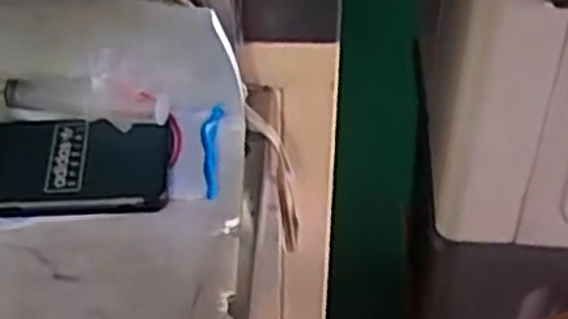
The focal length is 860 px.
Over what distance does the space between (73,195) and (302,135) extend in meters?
0.228

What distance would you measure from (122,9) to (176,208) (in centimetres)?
13.5

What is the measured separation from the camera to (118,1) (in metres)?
0.552

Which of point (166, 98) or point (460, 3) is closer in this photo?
point (166, 98)

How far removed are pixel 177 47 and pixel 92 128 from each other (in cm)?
7.9

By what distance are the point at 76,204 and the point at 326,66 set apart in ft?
0.727

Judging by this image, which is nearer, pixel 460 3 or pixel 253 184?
pixel 253 184

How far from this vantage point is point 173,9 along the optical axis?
0.532 m

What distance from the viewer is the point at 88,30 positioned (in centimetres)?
55.0

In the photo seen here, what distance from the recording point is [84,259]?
1.622ft

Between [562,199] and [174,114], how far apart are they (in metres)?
0.396

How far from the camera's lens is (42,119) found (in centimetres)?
56.2

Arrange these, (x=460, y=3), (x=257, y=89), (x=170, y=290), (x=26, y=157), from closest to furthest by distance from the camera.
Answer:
(x=170, y=290)
(x=26, y=157)
(x=257, y=89)
(x=460, y=3)

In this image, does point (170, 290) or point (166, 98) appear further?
point (166, 98)

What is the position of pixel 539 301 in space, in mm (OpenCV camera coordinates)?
(258, 144, 903)

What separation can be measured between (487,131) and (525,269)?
0.183 meters

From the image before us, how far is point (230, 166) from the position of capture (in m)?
0.574

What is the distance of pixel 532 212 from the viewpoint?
0.812m

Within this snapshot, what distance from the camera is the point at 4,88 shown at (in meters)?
0.568

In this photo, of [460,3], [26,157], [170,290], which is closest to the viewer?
[170,290]

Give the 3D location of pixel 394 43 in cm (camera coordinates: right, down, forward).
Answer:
(21.4, -22.7, 169.1)

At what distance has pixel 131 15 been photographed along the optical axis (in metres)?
0.546

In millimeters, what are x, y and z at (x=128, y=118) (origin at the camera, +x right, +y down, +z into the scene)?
(-100, -27, 545)
